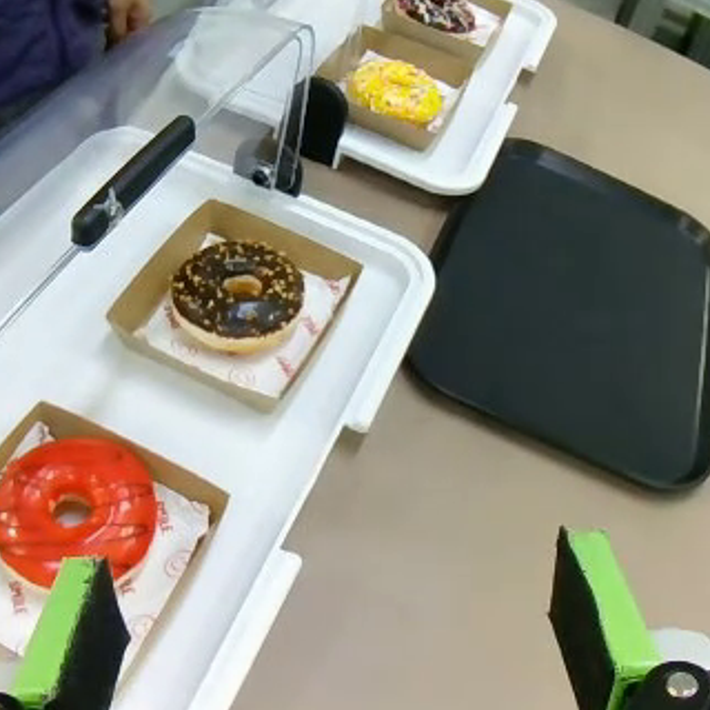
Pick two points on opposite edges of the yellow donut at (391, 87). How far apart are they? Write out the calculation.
True size ≈ 8.9 cm
Edges: (352, 78), (442, 100)
Apparent size = √((442 - 352)² + (100 - 78)²) = 93 px
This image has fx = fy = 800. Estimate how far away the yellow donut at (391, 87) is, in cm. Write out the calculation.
Depth = focal length × true size / apparent size = 800 × 8.9 / 93 = 76.6 cm
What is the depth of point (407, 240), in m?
0.66
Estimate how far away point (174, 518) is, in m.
0.45
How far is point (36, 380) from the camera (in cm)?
50.9
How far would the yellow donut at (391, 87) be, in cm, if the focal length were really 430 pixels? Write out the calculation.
Depth = focal length × true size / apparent size = 430 × 8.9 / 93 = 41.2 cm
